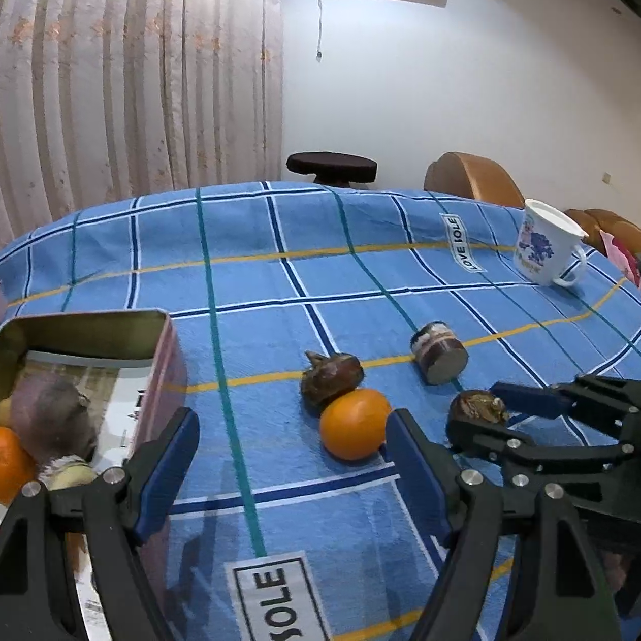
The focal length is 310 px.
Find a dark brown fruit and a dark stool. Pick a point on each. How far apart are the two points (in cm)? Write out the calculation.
Dark brown fruit: at (333, 376), depth: about 16.3 cm
Dark stool: at (337, 169), depth: about 181.1 cm
Gap across the image: about 109.9 cm
Depth gap = 181.1 - 16.3 = 164.8 cm
Straight-line distance = sqrt(gap across the image^2 + depth gap^2) = sqrt(109.9^2 + 164.8^2) = 198.1 cm
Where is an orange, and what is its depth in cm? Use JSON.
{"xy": [353, 421], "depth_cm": 14.4}
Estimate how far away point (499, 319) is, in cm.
25.6
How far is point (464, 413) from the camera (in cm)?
15.9
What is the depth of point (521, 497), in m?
0.062
